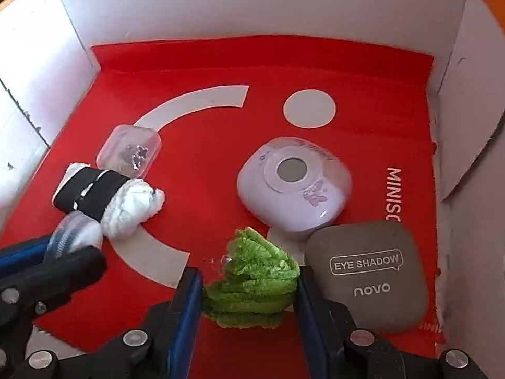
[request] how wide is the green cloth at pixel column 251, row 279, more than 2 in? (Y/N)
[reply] N.
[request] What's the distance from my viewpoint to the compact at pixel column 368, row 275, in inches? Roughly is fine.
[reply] 4 in.
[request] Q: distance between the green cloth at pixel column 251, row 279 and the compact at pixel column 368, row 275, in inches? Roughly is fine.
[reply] 2 in.
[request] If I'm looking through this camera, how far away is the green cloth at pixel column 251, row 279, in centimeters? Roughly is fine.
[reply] 11 cm.
